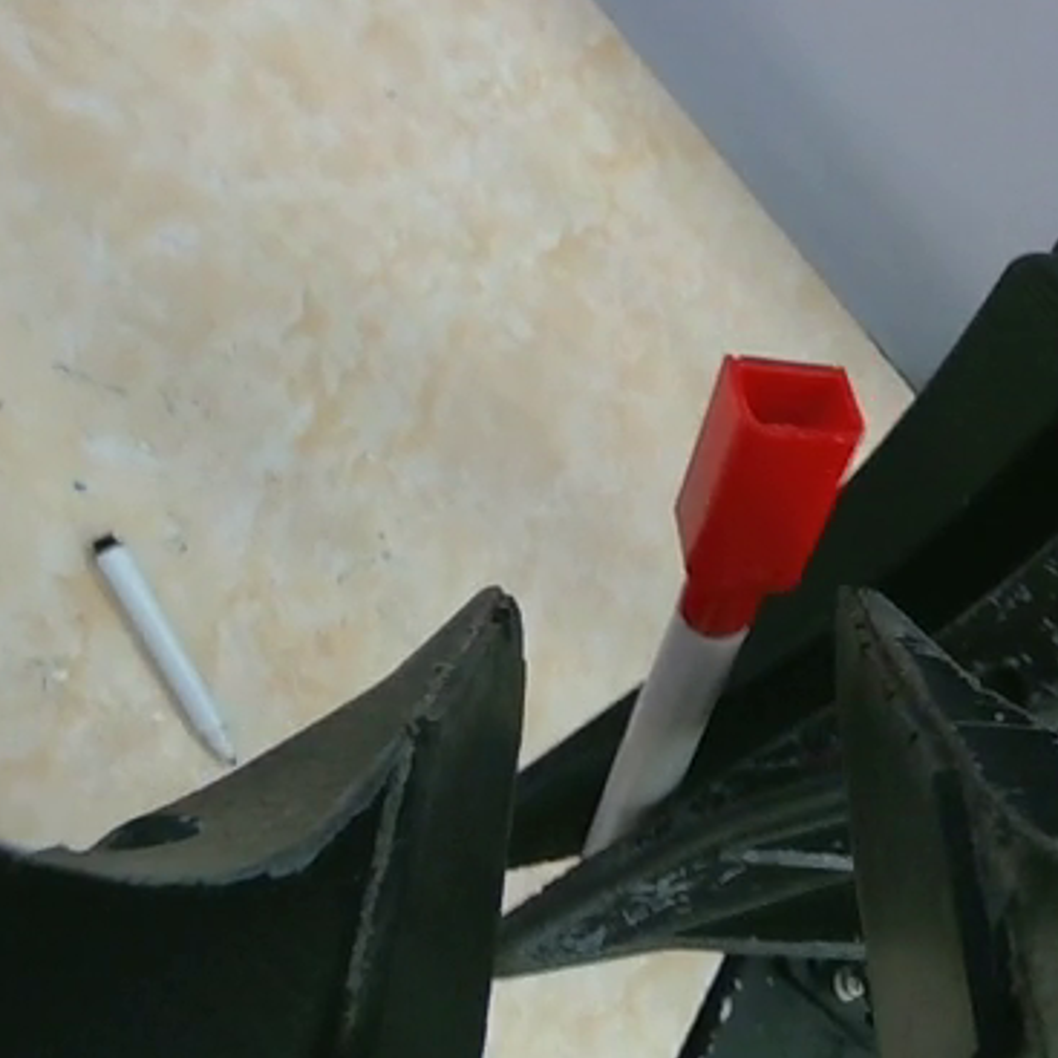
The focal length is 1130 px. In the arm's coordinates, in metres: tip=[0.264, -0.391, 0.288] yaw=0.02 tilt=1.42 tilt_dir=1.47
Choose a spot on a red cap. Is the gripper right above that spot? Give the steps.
Red cap: pixel (782, 428)
Going straight down, the gripper lands at: (159, 880)
Error right in the picture ≈ -0.020 m (measured in the arm's xy plane; from this camera angle, the point appears right of the landing spot)
Error up in the picture ≈ 0.000 m
Picture right, in the arm's axes = (cos(yaw), sin(yaw)) = (cos(0.02), sin(0.02)) = (1.000, 0.020)
Picture up, in the arm's axes = (-sin(yaw), cos(yaw)) = (-0.020, 1.000)
Move = error right · picture right + error up · picture up = -0.020 · (1.000, 0.020) + 0.000 · (-0.020, 1.000) = (-0.020, 0.000) m
Target = tip + move = (0.264, -0.391) + (-0.020, 0.000) = (0.244, -0.391) m
Length of the move = √((-0.020)² + 0.000²) = 0.02000 m
Lined up (within 0.02 m)? 0.02000 ≥ 0.02, so no
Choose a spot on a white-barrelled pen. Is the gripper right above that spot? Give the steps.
White-barrelled pen: pixel (116, 557)
Going straight down, the gripper lands at: (159, 880)
Error right in the picture ≈ -0.037 m
Error up in the picture ≈ 0.094 m
Picture right, in the arm's axes = (cos(yaw), sin(yaw)) = (cos(0.02), sin(0.02)) = (1.000, 0.020)
Picture up, in the arm's axes = (-sin(yaw), cos(yaw)) = (-0.020, 1.000)
Move = error right · picture right + error up · picture up = -0.037 · (1.000, 0.020) + 0.094 · (-0.020, 1.000) = (-0.039, 0.093) m
Target = tip + move = (0.264, -0.391) + (-0.039, 0.093) = (0.225, -0.298) m
Length of the move = √((-0.039)² + 0.093²) = 0.101 m
Lined up (within 0.02 m)? 0.101 ≥ 0.02, so no
